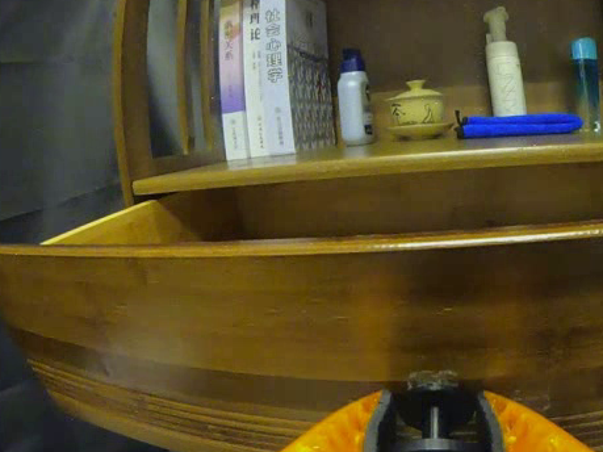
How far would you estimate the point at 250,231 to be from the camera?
0.487 meters

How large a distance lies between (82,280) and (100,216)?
31.63 inches

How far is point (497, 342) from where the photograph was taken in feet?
0.425

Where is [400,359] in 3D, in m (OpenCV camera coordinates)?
(0.033, 0.055, 0.143)

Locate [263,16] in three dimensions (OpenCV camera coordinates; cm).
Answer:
(-6.1, -27.3, 44.8)

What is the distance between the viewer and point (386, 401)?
0.134 metres

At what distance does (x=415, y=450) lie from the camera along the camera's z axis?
0.356 feet

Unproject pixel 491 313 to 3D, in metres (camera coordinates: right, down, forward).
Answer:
(0.060, 0.033, 0.127)

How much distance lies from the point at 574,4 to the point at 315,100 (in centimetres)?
42.7

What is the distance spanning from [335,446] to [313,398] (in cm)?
5.3

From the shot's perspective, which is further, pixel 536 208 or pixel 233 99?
pixel 233 99

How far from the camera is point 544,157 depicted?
0.248 meters

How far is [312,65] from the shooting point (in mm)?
527

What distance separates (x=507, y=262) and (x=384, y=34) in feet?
1.873

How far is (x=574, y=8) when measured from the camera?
1.537ft

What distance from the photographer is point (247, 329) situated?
16.2 centimetres

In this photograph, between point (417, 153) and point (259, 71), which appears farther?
point (259, 71)

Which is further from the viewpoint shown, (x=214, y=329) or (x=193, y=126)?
(x=193, y=126)

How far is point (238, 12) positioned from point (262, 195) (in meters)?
0.260

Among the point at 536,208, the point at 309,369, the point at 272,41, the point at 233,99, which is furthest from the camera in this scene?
the point at 233,99

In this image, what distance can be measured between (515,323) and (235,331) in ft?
0.341

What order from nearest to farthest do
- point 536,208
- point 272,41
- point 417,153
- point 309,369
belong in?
1. point 309,369
2. point 417,153
3. point 536,208
4. point 272,41

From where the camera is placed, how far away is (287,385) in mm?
164
